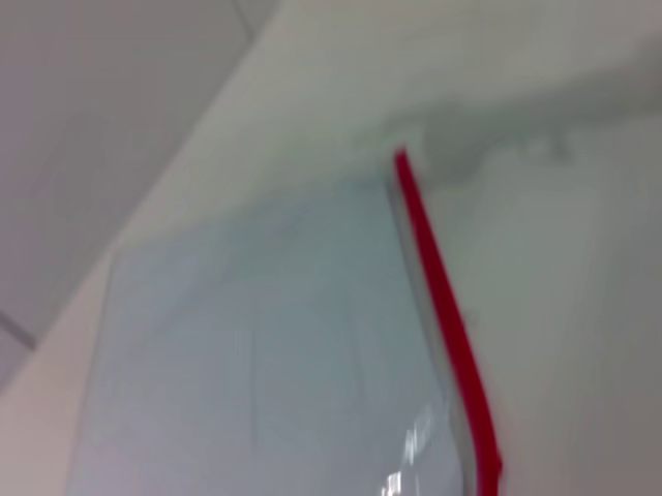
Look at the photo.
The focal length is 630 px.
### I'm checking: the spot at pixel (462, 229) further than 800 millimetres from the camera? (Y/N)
N.

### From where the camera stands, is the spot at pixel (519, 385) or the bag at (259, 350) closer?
The spot at pixel (519, 385).

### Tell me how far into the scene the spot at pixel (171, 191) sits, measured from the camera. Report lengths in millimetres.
545 millimetres.

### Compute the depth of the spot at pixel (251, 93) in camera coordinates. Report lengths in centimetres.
61.9 centimetres.

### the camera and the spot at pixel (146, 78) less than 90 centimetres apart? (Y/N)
Y.

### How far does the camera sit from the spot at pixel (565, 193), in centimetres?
37.8 centimetres.

